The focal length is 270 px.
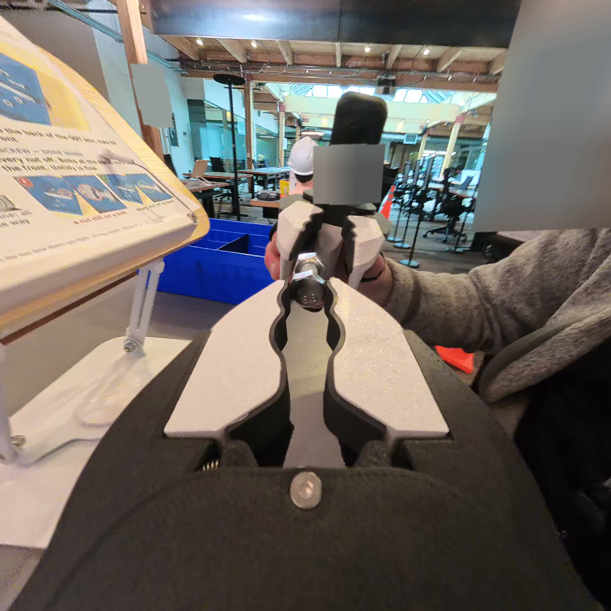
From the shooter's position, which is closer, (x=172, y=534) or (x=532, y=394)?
(x=172, y=534)

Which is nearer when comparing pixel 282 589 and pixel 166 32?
pixel 282 589

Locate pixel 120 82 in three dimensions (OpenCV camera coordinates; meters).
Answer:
(-3.320, -4.011, 4.798)

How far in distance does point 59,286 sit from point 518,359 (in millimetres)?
421

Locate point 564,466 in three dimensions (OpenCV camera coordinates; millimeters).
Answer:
(234, 145, 239)

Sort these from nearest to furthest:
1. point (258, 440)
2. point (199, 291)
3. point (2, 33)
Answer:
1. point (258, 440)
2. point (2, 33)
3. point (199, 291)

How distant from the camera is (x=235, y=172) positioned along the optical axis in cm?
389.2

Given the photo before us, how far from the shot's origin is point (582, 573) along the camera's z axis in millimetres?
199

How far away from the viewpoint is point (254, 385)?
74 mm

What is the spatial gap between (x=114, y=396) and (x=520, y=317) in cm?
50.1

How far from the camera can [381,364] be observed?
8.0 centimetres

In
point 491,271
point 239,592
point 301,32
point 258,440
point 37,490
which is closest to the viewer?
point 239,592

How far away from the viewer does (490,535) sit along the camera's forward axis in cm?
4.3

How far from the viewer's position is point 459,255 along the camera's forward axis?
12.262ft

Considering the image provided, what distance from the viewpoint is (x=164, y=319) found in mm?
425

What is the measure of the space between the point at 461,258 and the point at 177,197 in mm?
4029

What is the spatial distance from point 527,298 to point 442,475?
402 mm

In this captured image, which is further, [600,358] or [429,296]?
[429,296]

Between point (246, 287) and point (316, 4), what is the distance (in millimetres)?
4472

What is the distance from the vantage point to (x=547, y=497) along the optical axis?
24.0 cm

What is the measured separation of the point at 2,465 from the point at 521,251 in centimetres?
60.0

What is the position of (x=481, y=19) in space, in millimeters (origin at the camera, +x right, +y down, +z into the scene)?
(1998, -3255, 2994)

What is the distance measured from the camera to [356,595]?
38 mm
